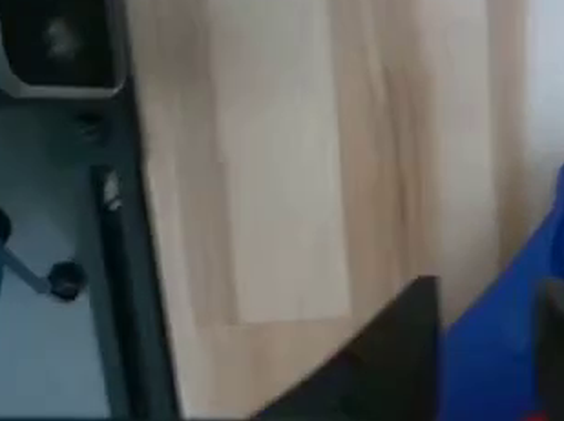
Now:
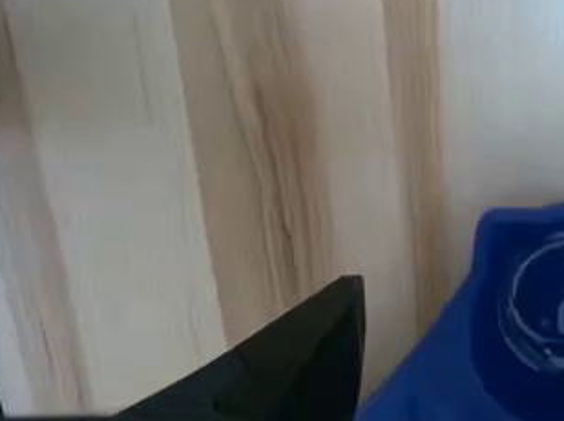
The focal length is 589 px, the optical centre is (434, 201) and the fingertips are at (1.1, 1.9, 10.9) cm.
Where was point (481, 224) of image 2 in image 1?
[560, 173]
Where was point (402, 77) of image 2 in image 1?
[497, 65]
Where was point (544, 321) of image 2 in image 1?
out of view
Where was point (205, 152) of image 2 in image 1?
[345, 120]
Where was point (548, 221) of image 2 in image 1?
out of view
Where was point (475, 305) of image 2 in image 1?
[553, 239]
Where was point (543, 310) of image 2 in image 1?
out of view
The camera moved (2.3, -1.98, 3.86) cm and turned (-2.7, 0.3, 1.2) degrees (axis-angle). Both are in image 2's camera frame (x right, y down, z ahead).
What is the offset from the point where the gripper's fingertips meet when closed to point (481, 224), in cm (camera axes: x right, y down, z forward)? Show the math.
Match in image 1: (560, 173)
Lens distortion: small
With the camera's turn undone = (560, 173) rotated by (2.7, -0.3, -1.2) degrees = (556, 143)
Disparity in y = 143 - 224 = -81 px
Pixels from centre = 143 - 201 = -58 px
Depth = (focal length · move down - pixels from centre · move ahead) / disparity = (589 · (-1.98) - (-58) · 3.86) / (-81) = (-1166.22 - (-223.88)) / (-81) = -942.34 / (-81) = 11.6 cm
Right of the camera = (x - centre x) · depth / focal length = (481 - 434) · 11.6 / 589 = 0.9 cm
Down from the camera = (y - centre y) · depth / focal length = (224 - 201) · 11.6 / 589 = 0.5 cm
From the fingertips = (right, down, depth) - fingertips = (0.9, 0.5, 11.6) - (1.1, 1.9, 10.9) = (-0.2, -1.4, 0.7) cm
Would the fingertips close on that exact spot? maybe
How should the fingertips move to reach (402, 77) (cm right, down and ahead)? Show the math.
Match in image 1: (497, 65)
Lens distortion: small
With the camera's turn undone = (497, 65) rotated by (2.7, -0.3, -1.2) degrees = (491, 34)
Disparity in x = 491 - 402 = 89 px
Pixels from centre = 491 - 434 = 57 px
Depth = (focal length · move right - pixels from centre · move ahead) / disparity = (589 · 2.3 - 57 · 3.86) / 89 = (1354.7 - 220.02) / 89 = 1134.68 / 89 = 12.7 cm
Right of the camera = (x - centre x) · depth / focal length = (402 - 434) · 12.7 / 589 = -0.7 cm
Down from the camera = (y - centre y) · depth / focal length = (77 - 201) · 12.7 / 589 = -2.7 cm
From the fingertips = (right, down, depth) - fingertips = (-0.7, -2.7, 12.7) - (1.1, 1.9, 10.9) = (-1.8, -4.6, 1.8) cm
Would the fingertips close on that exact spot? no
